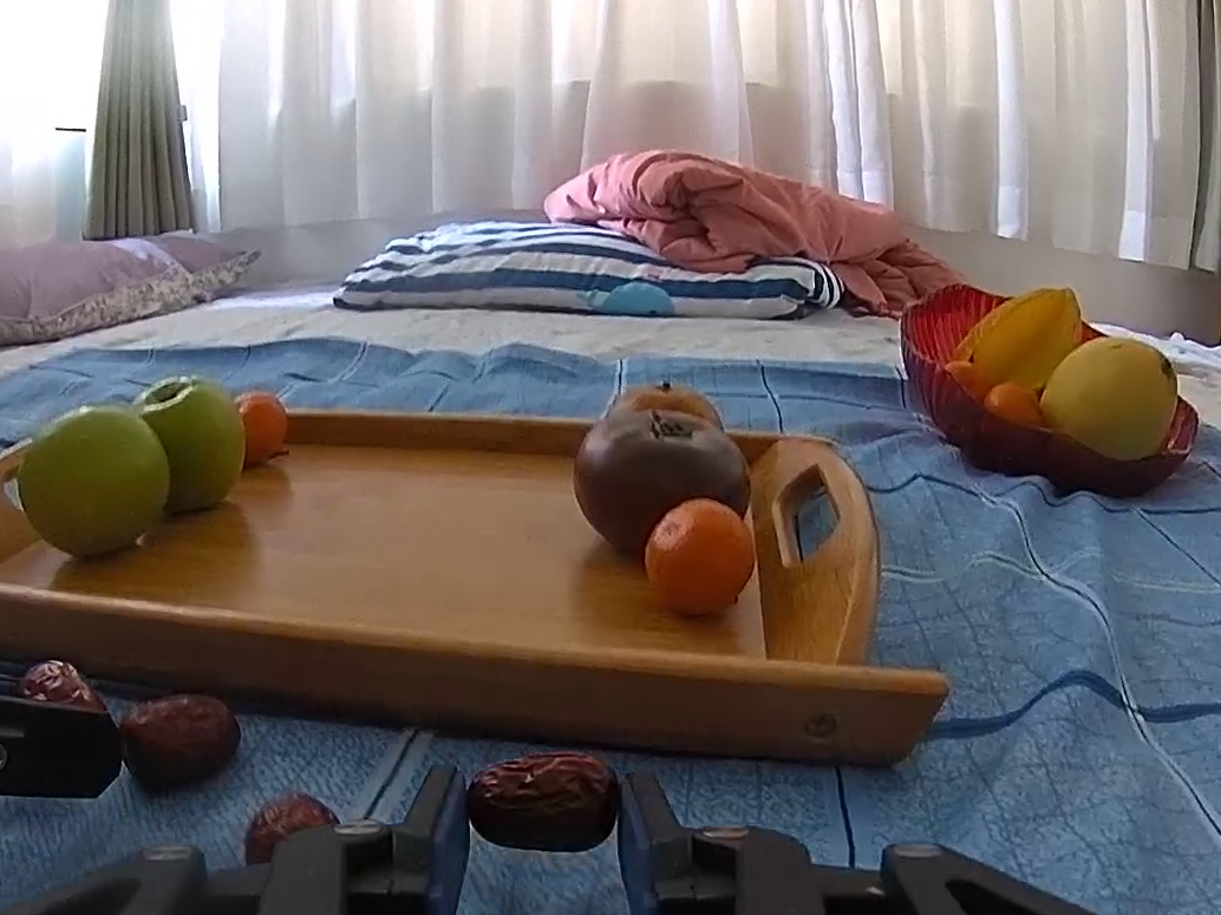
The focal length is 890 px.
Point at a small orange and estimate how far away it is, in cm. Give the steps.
Location: (702, 555)
Edges: (665, 606), (733, 511)
Span in pixels = √((733 - 665)² + (606 - 511)²) = 117 px
Physical span ≈ 3.6 cm
Distance = focal length · physical span / span in pixels = 890 · 3.6 / 117 = 27.4 cm
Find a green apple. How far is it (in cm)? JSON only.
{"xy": [91, 481], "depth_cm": 29.6}
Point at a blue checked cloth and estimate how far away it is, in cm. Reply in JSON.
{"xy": [1219, 726], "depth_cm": 21.2}
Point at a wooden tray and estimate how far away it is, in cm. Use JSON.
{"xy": [412, 566], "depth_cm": 31.4}
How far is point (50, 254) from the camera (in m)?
1.301
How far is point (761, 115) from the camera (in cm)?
152.3
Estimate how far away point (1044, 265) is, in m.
1.495
